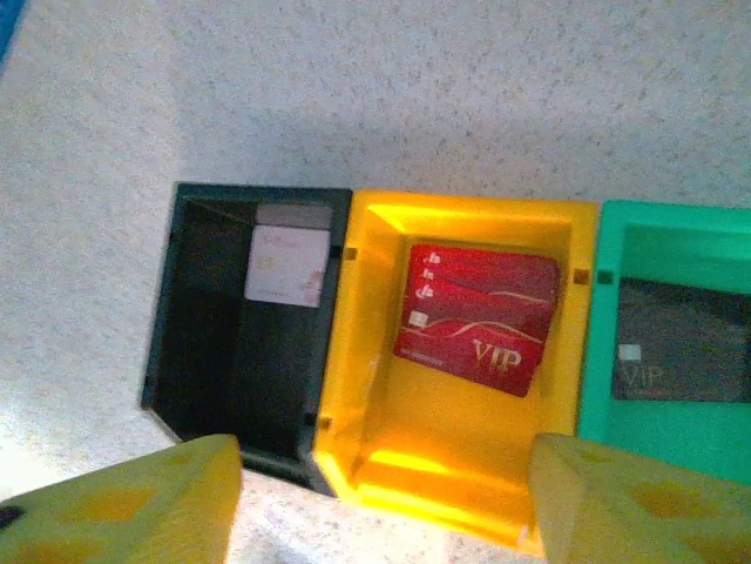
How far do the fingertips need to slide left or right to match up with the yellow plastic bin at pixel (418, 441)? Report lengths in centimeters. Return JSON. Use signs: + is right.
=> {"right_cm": 2.4}
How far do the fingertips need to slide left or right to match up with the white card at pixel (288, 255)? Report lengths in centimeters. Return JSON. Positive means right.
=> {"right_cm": -6.7}
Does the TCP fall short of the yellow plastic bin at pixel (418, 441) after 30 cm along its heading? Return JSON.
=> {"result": false}
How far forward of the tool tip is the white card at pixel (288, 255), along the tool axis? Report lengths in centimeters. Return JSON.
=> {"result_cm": 24.2}
